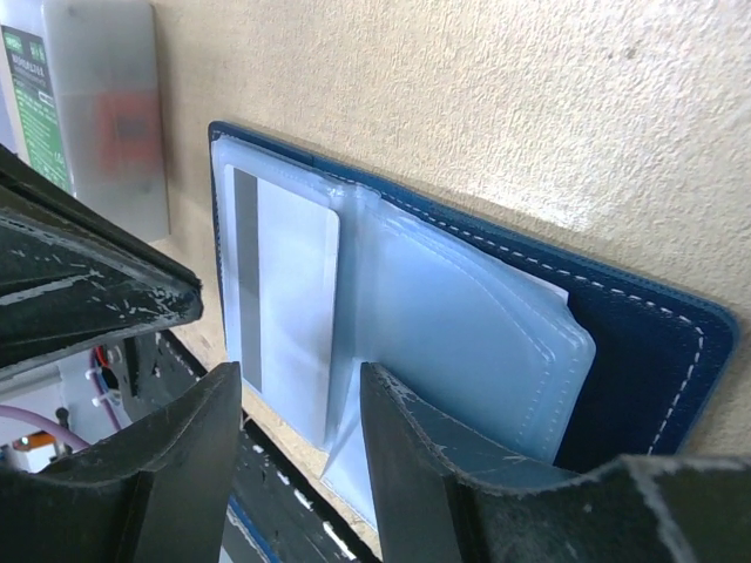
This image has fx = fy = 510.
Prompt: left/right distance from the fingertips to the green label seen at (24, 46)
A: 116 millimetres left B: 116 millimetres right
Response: A

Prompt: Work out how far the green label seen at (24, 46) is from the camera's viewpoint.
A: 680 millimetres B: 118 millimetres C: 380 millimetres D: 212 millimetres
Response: D

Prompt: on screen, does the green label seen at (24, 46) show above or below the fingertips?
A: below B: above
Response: B

